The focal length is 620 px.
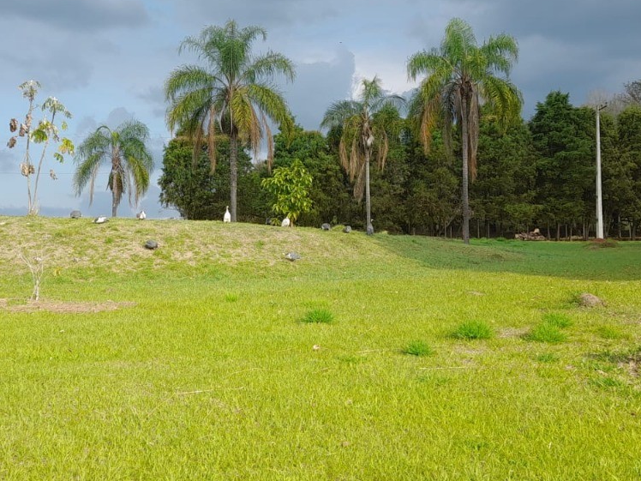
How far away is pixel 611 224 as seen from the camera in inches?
1890

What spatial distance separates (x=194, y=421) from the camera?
4.45 m

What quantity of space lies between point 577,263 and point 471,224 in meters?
27.5

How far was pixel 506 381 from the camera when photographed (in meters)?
5.80

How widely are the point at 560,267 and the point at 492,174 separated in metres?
25.5

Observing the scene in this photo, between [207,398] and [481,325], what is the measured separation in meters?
4.16

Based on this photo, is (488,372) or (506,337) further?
(506,337)

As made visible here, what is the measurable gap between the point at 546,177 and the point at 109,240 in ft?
115

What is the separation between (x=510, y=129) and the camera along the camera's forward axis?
46.1 metres

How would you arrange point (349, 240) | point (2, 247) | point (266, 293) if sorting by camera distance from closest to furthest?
point (266, 293), point (2, 247), point (349, 240)

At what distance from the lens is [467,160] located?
30481 millimetres

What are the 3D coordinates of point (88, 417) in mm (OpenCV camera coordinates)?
(-1723, 1318, 4487)

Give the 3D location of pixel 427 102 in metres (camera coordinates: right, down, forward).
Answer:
(4.79, -6.32, 28.96)

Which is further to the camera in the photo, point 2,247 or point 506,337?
point 2,247

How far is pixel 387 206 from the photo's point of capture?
44.7 meters

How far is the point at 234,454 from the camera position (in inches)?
153

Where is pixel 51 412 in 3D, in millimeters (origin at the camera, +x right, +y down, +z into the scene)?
(-2047, 1314, 4569)

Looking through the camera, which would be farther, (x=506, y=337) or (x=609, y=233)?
(x=609, y=233)

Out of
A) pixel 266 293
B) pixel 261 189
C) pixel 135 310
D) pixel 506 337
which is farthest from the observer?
pixel 261 189

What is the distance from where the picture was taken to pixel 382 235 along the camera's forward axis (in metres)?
29.1

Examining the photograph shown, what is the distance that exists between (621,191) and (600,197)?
12.7 ft

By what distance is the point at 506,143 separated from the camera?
45.9 m

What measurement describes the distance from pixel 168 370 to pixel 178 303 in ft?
17.3
